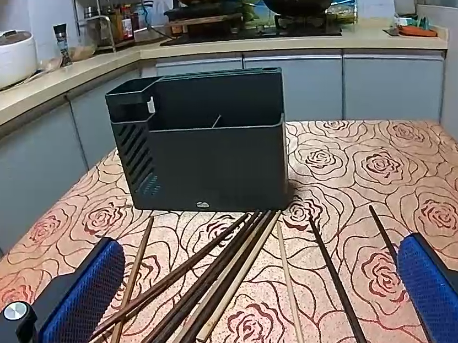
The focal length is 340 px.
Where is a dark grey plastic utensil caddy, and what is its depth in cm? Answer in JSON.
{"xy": [201, 141], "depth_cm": 38.2}
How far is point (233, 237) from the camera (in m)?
0.376
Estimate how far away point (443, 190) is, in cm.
41.4
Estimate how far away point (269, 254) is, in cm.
34.4
